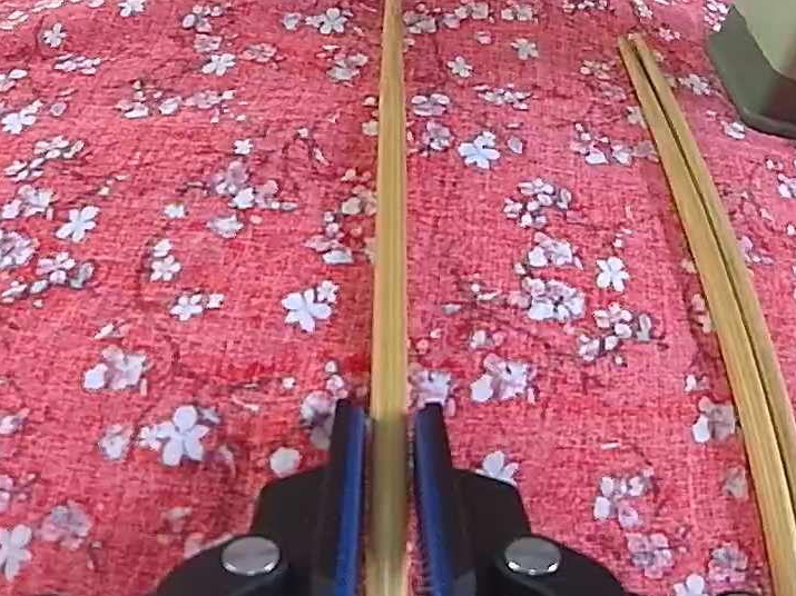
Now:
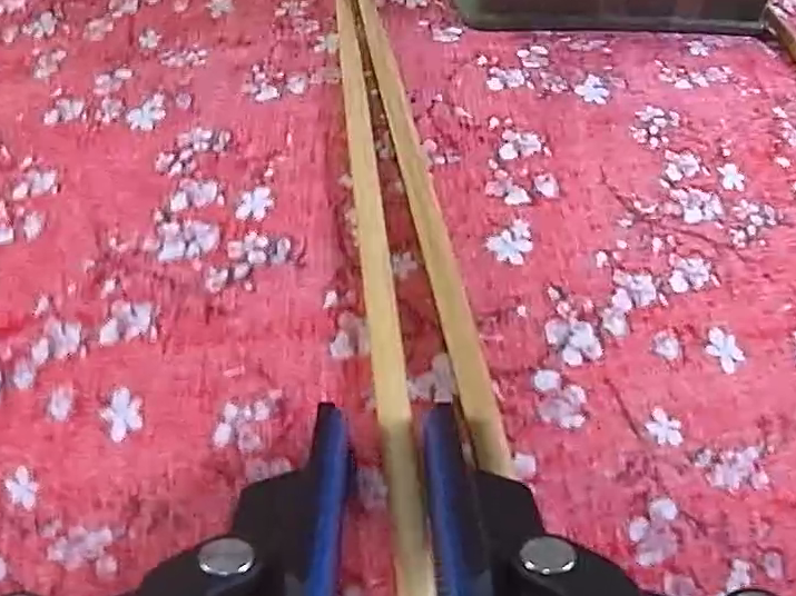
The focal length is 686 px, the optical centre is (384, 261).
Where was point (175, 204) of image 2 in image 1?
[534, 258]
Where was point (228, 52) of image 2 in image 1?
[548, 102]
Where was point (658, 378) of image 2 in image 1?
out of view
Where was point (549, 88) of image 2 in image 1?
out of view
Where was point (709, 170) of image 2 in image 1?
out of view
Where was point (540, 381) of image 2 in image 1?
out of view
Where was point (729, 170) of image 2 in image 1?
out of view
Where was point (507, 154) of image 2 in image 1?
out of view
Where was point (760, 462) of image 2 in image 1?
out of view
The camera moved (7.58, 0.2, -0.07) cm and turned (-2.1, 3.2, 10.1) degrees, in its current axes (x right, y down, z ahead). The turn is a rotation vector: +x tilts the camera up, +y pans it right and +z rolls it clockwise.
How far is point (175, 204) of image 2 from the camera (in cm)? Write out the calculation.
Same point in image 1: (534, 258)
Lens distortion: small
Without the rotation = (534, 258) rotated by (2.1, -3.2, -10.1) degrees = (490, 210)
Disparity in x = 490 − 175 = 315 px
Pixels from centre = 490 − 384 = 106 px
Depth = (focal length × move right − pixels from centre × move ahead) ÷ disparity = (686 × 7.58 − 106 × (-0.07)) ÷ 315 = (5199.88 − (-7.42)) ÷ 315 = 5207.3 ÷ 315 = 16.5 cm
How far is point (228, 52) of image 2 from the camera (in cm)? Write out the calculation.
Same point in image 1: (548, 102)
Lens distortion: too large to triangulate
Depth by eye ≈ 19.8 cm
